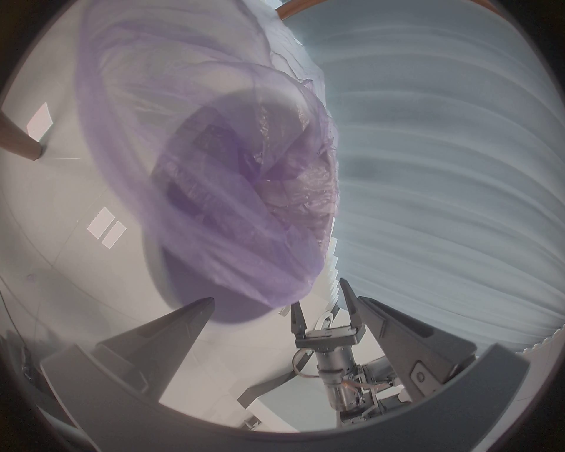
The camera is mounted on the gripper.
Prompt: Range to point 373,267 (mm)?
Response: 861 millimetres, roughly.

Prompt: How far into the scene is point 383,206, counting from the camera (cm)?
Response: Close to 56.3 centimetres.

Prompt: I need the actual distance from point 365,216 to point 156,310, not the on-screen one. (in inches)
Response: About 30.6 inches, straight-line.

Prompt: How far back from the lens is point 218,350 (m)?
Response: About 0.423 metres.

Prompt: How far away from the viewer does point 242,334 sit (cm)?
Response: I'd estimate 50.9 centimetres.

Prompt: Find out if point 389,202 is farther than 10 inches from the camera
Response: yes

